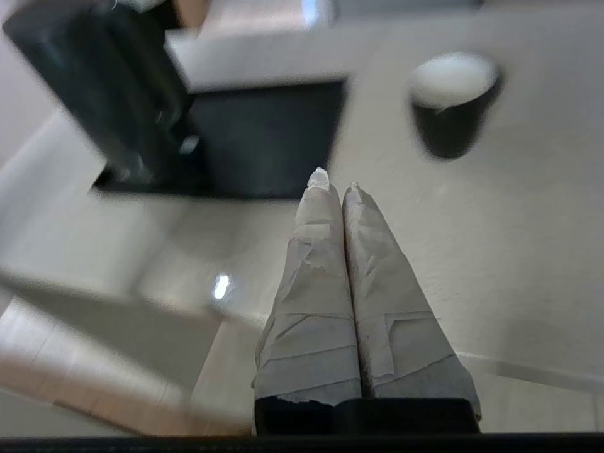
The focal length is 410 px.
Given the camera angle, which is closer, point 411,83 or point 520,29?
point 411,83

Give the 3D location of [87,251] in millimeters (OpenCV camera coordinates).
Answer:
(-295, 35, 557)

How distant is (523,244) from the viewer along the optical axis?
1.317 feet

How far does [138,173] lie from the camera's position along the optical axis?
564 mm

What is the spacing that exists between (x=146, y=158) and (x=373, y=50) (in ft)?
1.33

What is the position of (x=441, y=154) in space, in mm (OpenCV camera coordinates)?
(167, -86, 480)

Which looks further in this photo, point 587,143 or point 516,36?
point 516,36

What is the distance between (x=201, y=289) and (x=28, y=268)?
0.929 ft

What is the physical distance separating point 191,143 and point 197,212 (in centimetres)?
9.9

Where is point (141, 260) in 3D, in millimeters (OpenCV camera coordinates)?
(-207, 44, 524)

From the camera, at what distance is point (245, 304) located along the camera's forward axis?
448 millimetres

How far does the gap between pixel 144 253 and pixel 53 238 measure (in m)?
0.17

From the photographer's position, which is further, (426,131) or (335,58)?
(335,58)

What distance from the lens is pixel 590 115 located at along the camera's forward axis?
0.47m

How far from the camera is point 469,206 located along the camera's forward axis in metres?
0.45

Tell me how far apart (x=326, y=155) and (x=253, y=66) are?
308 mm

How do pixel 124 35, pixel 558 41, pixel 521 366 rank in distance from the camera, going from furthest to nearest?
1. pixel 558 41
2. pixel 124 35
3. pixel 521 366

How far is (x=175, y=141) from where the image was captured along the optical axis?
1.819 feet

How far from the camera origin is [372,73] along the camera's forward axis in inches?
24.91

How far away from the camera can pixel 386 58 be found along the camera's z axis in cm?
64.8

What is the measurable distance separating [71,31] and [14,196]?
0.39 meters

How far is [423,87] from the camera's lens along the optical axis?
18.44 inches

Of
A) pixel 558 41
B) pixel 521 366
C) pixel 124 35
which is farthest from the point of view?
pixel 558 41
